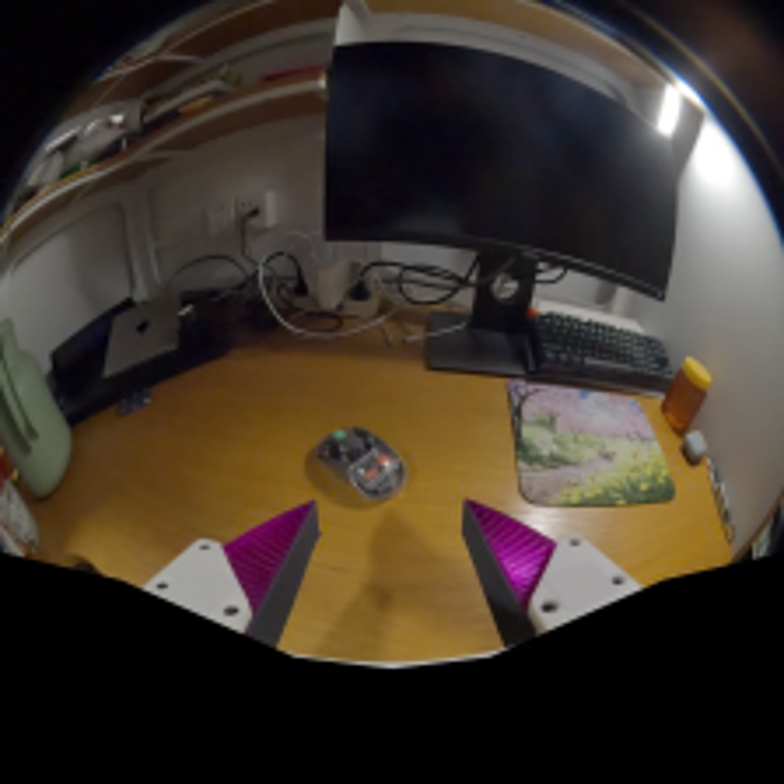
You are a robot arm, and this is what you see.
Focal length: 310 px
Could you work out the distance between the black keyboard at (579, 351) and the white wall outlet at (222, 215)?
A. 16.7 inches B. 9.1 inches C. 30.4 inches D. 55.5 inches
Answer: C.
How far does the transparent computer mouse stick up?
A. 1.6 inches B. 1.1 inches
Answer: B.
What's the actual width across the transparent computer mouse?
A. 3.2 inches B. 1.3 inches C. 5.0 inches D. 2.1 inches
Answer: D.
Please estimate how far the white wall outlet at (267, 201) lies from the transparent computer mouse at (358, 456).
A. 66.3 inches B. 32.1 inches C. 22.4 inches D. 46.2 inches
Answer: C.
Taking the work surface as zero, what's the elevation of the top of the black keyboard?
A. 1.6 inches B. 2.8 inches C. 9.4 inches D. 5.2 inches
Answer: B.
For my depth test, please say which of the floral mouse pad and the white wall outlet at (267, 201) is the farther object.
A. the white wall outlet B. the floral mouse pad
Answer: A.
